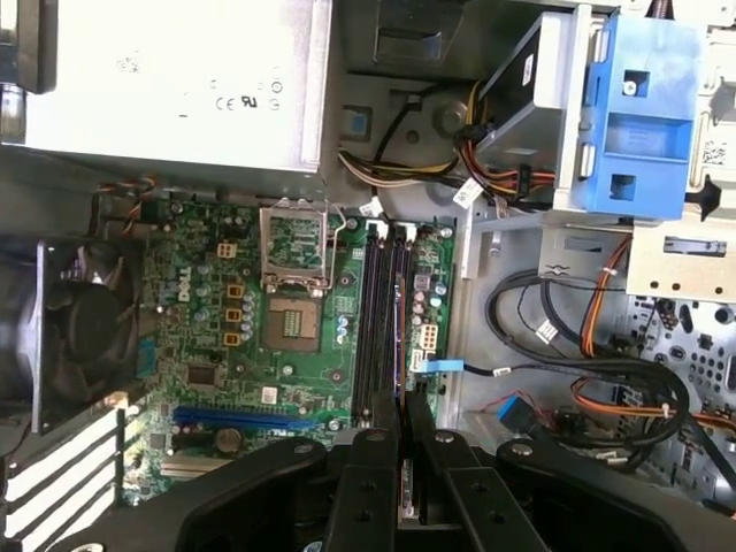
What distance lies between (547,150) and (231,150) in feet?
0.612

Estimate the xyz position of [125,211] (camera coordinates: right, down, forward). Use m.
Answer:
(-0.161, -0.047, 0.298)

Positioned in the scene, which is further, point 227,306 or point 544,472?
point 227,306

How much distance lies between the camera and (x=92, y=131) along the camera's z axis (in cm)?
19.8

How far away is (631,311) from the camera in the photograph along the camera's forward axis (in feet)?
1.197

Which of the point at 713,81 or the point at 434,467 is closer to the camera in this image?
the point at 434,467

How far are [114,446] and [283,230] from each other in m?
0.213

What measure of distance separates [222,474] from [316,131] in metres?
0.149

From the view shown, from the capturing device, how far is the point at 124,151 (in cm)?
19.9

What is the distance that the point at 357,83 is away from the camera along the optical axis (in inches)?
13.64

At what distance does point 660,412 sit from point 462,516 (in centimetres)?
28.1

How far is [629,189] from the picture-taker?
0.196 metres

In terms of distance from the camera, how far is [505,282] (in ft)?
1.180

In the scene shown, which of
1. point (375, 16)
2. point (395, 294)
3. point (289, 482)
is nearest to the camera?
point (289, 482)

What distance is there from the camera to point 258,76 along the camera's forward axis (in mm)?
197

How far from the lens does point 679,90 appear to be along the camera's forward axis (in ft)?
0.625

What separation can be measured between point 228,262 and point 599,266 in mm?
267

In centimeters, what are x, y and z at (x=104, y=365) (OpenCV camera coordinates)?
(-15.4, 4.9, 26.2)

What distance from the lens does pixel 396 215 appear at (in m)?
0.355

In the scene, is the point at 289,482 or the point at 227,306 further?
the point at 227,306

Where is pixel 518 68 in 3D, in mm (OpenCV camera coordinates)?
(74, -106, 225)

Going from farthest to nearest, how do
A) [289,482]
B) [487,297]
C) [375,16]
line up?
[487,297]
[375,16]
[289,482]

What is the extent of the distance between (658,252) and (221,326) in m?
0.289
